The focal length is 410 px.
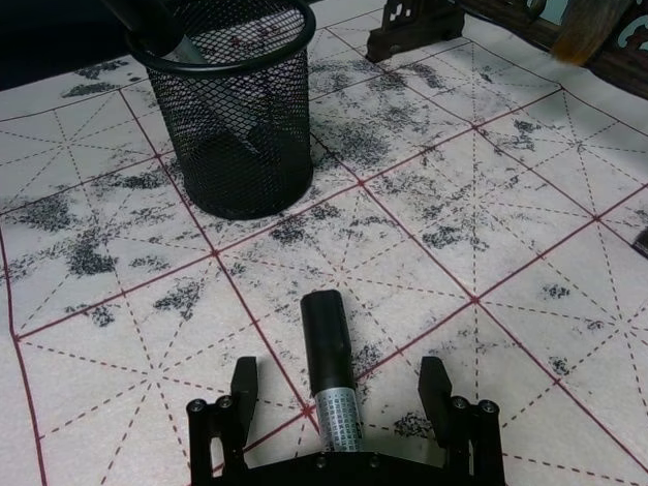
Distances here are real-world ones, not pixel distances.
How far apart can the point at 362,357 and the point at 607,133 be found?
0.246 meters

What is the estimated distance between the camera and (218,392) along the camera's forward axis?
0.583 ft

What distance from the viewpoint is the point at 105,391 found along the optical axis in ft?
0.581

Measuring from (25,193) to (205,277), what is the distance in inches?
5.54

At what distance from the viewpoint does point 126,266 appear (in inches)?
8.60

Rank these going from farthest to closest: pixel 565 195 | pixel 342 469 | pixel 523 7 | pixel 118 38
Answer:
1. pixel 118 38
2. pixel 523 7
3. pixel 565 195
4. pixel 342 469

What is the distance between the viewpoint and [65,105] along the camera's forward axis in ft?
1.027

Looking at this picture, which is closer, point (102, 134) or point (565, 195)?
point (565, 195)

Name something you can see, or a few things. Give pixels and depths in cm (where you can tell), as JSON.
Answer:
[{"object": "marker", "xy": [328, 340], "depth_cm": 17.4}, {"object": "black mesh pen holder", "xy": [227, 117]}]

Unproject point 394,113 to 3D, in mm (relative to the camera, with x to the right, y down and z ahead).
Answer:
(52, -97, 304)

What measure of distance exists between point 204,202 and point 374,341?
0.413 ft

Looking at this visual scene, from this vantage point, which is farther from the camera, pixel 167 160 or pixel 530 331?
pixel 167 160

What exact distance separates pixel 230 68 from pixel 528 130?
0.731 ft

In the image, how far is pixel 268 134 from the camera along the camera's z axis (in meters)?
0.205

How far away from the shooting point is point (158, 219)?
240 millimetres

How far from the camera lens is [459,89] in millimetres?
324

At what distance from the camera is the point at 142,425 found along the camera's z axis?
16.8 cm

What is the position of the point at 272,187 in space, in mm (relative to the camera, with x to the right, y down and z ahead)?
(-29, -31, 230)
